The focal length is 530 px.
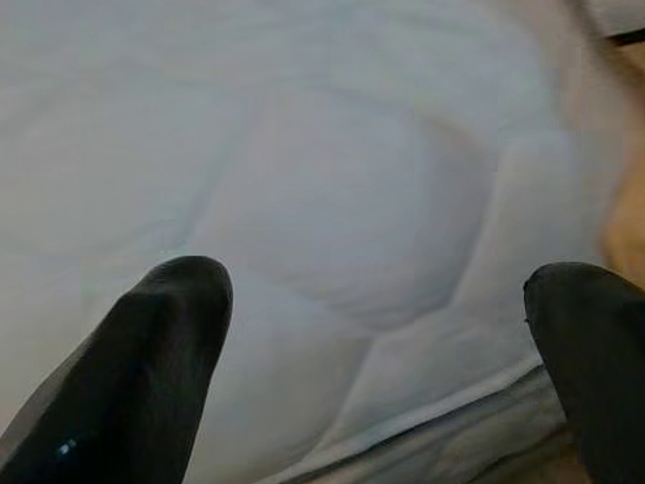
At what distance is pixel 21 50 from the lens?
0.958 ft

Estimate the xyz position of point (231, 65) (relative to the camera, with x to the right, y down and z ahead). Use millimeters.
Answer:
(-47, -91, 272)

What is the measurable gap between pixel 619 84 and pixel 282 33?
174 mm

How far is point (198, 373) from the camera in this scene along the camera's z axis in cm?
8.6

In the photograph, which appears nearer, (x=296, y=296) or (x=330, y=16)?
(x=296, y=296)

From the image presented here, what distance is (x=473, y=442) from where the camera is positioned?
30.0 cm

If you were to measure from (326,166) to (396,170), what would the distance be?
0.032m

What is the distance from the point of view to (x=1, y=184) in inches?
9.63

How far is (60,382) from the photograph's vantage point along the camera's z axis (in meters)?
0.063

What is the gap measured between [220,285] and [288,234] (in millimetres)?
127

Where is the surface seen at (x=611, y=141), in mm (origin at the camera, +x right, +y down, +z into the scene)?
(135, -47, 240)

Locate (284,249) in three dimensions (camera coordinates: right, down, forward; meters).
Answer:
(-0.016, 0.004, 0.223)

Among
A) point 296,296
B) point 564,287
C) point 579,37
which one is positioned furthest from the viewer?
point 579,37

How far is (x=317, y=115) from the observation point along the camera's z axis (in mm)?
251

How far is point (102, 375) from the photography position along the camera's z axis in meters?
0.063

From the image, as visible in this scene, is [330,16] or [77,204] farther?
[330,16]

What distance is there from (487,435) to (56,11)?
35.2 centimetres

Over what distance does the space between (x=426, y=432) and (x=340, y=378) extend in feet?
0.233

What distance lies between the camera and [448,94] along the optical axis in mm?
252

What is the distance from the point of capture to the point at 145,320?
0.238 ft

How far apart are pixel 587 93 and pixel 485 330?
12.7cm

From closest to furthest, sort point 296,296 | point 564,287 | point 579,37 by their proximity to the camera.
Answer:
1. point 564,287
2. point 296,296
3. point 579,37
